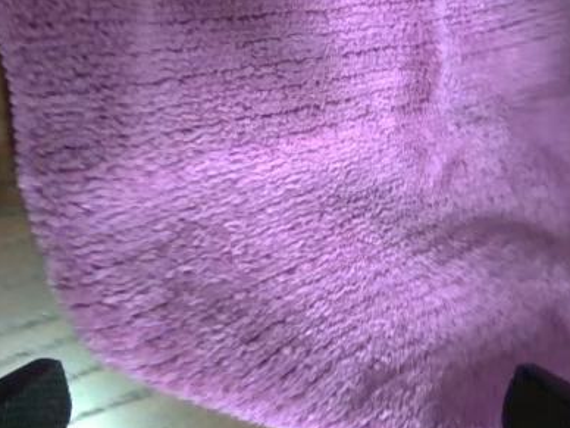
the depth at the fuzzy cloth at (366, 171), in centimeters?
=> 18.2
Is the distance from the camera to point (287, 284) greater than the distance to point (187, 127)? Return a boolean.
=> true
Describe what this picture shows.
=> A close-up of a fuzzy pinkish-purple cloth with a ribbed texture lying on a pale, wood-like surface, with two dark gripper tips at the lower corners.
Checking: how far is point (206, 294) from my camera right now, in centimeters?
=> 15.7
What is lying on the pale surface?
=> A purple, fuzzy cloth.
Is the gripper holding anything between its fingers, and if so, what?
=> It doesn't appear to be gripping anything.
